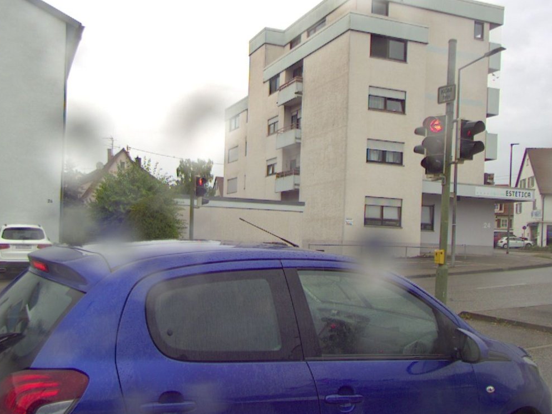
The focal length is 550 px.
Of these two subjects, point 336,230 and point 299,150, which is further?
point 299,150

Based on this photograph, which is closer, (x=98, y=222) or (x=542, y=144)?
(x=98, y=222)

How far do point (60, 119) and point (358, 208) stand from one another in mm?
16484

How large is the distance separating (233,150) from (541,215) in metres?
43.3

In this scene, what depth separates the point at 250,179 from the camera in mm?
41072

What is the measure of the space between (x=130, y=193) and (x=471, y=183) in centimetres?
2330

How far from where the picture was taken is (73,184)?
59.8m

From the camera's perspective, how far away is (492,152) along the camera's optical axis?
37.2 m

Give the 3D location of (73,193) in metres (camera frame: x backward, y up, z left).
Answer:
(-60.66, 1.60, 23.22)

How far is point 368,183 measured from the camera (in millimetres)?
30795

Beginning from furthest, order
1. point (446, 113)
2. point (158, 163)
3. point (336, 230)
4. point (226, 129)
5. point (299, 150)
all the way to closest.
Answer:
point (226, 129) > point (299, 150) > point (336, 230) > point (158, 163) > point (446, 113)

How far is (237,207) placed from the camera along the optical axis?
20154mm

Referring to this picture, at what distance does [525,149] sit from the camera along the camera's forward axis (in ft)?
254

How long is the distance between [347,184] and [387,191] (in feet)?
8.32

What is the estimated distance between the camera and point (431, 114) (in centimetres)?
821

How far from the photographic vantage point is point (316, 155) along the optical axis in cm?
3256

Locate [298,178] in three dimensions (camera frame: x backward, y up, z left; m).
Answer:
(-34.35, 1.66, -1.31)

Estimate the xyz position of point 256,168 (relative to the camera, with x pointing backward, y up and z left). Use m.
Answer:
(-40.00, 2.70, 1.47)

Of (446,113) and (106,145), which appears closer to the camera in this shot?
(446,113)

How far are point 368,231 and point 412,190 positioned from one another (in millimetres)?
3675

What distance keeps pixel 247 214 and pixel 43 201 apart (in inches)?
301

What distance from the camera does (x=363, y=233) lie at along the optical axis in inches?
1202

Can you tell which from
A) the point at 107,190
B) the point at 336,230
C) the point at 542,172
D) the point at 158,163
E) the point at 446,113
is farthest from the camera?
the point at 542,172
